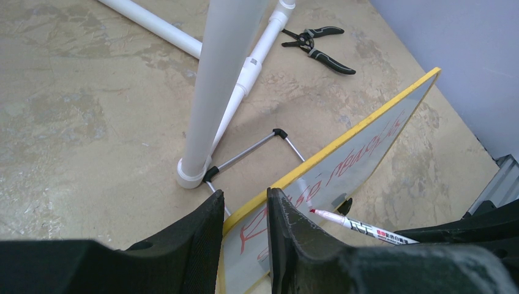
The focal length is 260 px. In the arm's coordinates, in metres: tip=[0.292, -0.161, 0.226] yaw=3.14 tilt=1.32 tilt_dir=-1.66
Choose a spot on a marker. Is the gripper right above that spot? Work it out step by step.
Marker: pixel (352, 223)
Spot straight below the gripper: (248, 193)
Error right in the picture ~ 0.127 m
Error up in the picture ~ 0.005 m, after correcting for the viewing angle (in raw pixels, the point is below the landing spot)
Picture right, in the arm's axes = (cos(yaw), sin(yaw)) = (cos(3.14), sin(3.14)) = (-1.000, 0.002)
Picture up, in the arm's axes = (-sin(yaw), cos(yaw)) = (-0.002, -1.000)
Move = error right * picture right + error up * picture up = 0.127 * (-1.000, 0.002) + 0.005 * (-0.002, -1.000) = (-0.127, -0.005) m
New position = tip + move = (0.292, -0.161) + (-0.127, -0.005) = (0.165, -0.166) m
Distance to move = sqrt((-0.127)**2 + (-0.005)**2) = 0.127 m
Lined up (within 0.02 m)? 0.127 >= 0.02, so no
